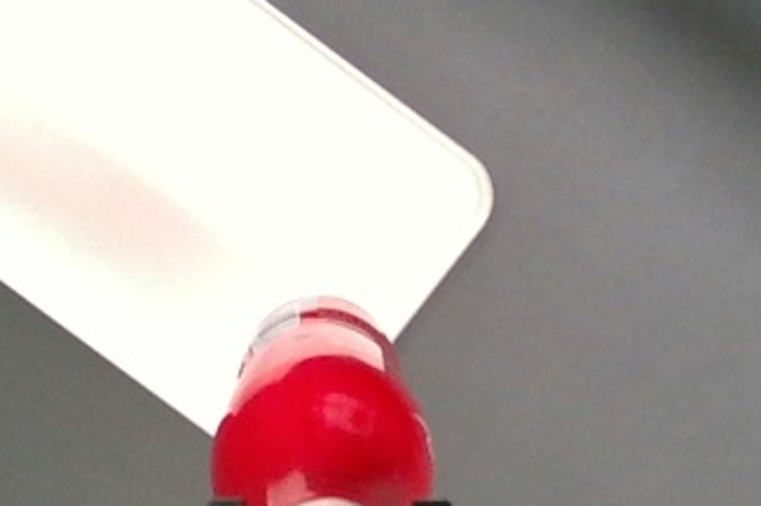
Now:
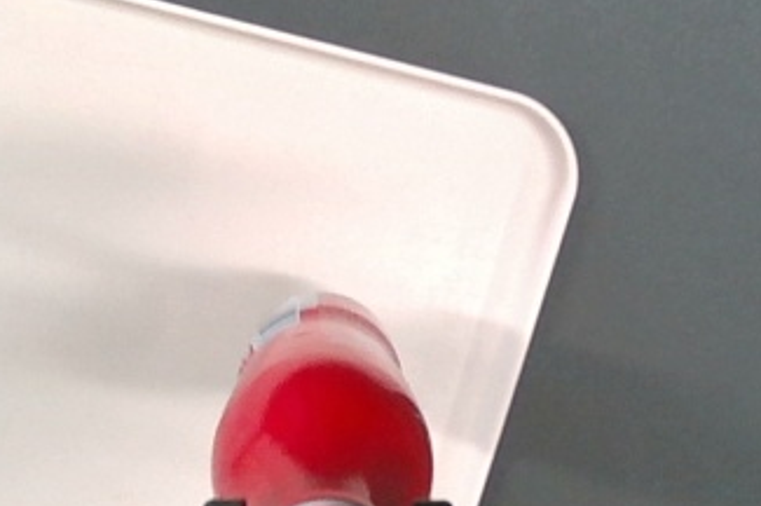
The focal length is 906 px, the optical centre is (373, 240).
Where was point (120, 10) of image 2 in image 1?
[272, 22]
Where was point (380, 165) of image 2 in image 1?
[378, 164]
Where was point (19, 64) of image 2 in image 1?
[204, 27]
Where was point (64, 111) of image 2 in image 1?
[217, 63]
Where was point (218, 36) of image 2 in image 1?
[319, 58]
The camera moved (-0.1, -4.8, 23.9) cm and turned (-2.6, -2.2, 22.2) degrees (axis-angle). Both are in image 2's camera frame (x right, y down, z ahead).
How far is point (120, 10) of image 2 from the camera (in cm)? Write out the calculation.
Same point in image 1: (272, 22)
Lens distortion: small
With the camera's turn undone = (272, 22) rotated by (2.6, 2.2, -22.2) degrees = (222, 29)
Shift in x = 222 - 120 = 102 px
Pixels from centre = 222 - 373 = -151 px
Depth = (focal length * move right - pixels from centre * move ahead) / shift = (906 * (-0.1) - (-151) * 23.9) / 102 = (-90.6 - (-3608.9)) / 102 = 3518.3 / 102 = 34.5 cm
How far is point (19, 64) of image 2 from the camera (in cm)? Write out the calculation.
Same point in image 1: (204, 27)
Lens distortion: small
With the camera's turn undone = (204, 27) rotated by (2.6, 2.2, -22.2) degrees = (162, 60)
Shift in x = 162 - 19 = 143 px
Pixels from centre = 162 - 373 = -211 px
Depth = (focal length * move right - pixels from centre * move ahead) / shift = (906 * (-0.1) - (-211) * 23.9) / 143 = (-90.6 - (-5042.9)) / 143 = 4952.3 / 143 = 34.6 cm
